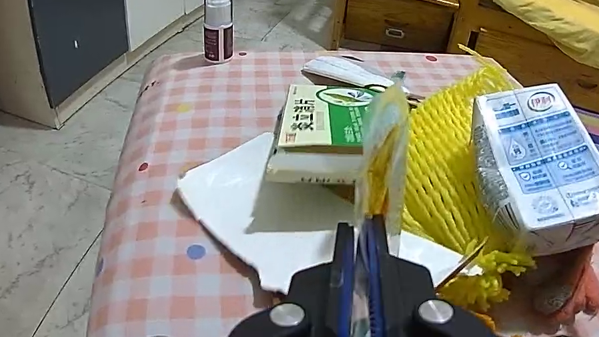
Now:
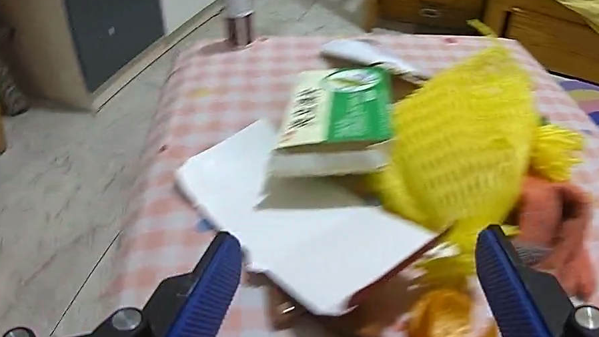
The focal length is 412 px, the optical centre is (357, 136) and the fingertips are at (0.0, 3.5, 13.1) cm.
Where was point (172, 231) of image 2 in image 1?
[162, 257]
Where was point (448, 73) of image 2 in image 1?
[446, 90]
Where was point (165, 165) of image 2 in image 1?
[147, 184]
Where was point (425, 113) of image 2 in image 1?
[428, 129]
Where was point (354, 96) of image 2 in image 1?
[352, 110]
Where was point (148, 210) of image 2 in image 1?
[131, 234]
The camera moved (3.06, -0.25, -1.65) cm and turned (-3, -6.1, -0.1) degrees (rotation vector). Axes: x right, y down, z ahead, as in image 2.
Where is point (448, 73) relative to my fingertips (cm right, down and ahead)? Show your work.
Match in image 1: (446, 90)
Lens distortion: small
With the camera's turn undone = (446, 90) rotated by (3, 6.1, 0.1) degrees = (494, 66)
Parallax in x = 494 - 448 = 46 px
Pixels from centre = 494 - 357 = 137 px
Depth = (focal length · move right - pixels from centre · move ahead) / parallax = (412 · 3.06 - 137 · (-1.65)) / 46 = (1260.72 - (-226.05)) / 46 = 1486.77 / 46 = 32.3 cm
Right of the camera ≈ 7.4 cm
Down from the camera ≈ -5.1 cm
From the fingertips = (right, down, depth) - fingertips = (7.4, -5.1, 32.3) - (0.0, 3.5, 13.1) = (7.4, -8.6, 19.2) cm
Between the fingers? no
